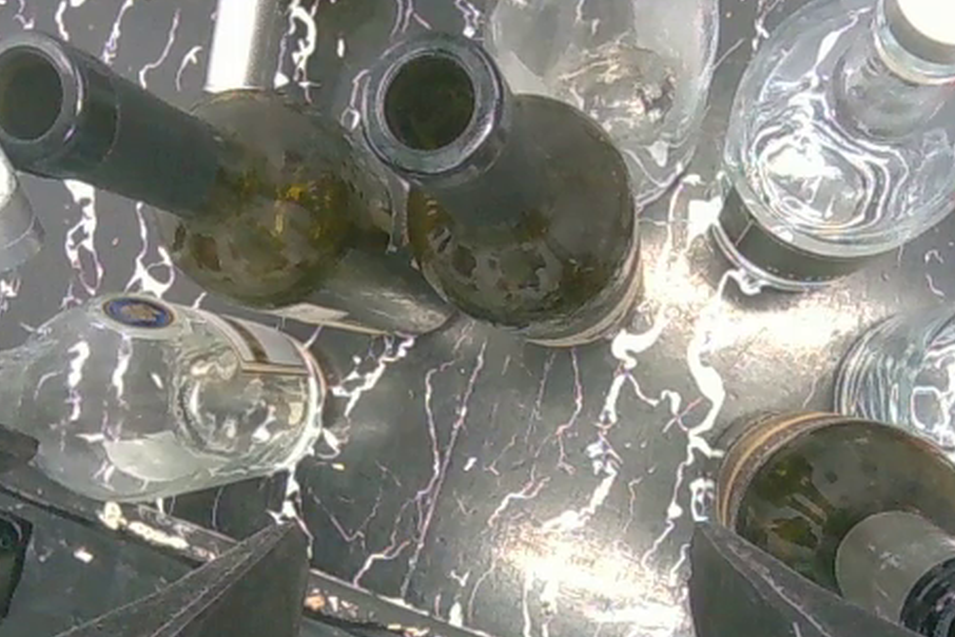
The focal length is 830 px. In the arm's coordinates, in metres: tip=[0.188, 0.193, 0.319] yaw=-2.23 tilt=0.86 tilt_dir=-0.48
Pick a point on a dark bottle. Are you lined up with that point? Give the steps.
Dark bottle: pixel (275, 218)
Where the gripper would land if lowered vertically: (610, 459)
Offset right in the image ≈ -0.089 m
Offset up in the image ≈ 0.084 m
Image right, in the arm's axes = (cos(yaw), sin(yaw)) = (cos(-2.23), sin(-2.23)) = (-0.612, -0.790)
Image up, in the arm's axes = (-sin(yaw), cos(yaw)) = (0.790, -0.612)
Move = offset right × image right + offset up × image up = -0.089 × (-0.612, -0.790) + 0.084 × (0.790, -0.612) = (0.121, 0.019) m
New position = tip + move = (0.188, 0.193) + (0.121, 0.019) = (0.309, 0.212) m
Distance to move = √(0.121² + 0.019²) = 0.122 m
Lined up (within 0.02 m)? 0.122 ≥ 0.02, so no
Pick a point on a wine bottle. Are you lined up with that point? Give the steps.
Wine bottle: pixel (148, 397)
Where the gripper would land if lowered vertically: (610, 459)
Offset right in the image ≈ -0.164 m
Offset up in the image ≈ 0.029 m
Image right, in the arm's axes = (cos(yaw), sin(yaw)) = (cos(-2.23), sin(-2.23)) = (-0.612, -0.790)
Image up, in the arm's axes = (-sin(yaw), cos(yaw)) = (0.790, -0.612)
Move = offset right × image right + offset up × image up = -0.164 × (-0.612, -0.790) + 0.029 × (0.790, -0.612) = (0.123, 0.112) m
New position = tip + move = (0.188, 0.193) + (0.123, 0.112) = (0.311, 0.305) m
Distance to move = √(0.123² + 0.112²) = 0.166 m
Lined up (within 0.02 m)? 0.166 ≥ 0.02, so no
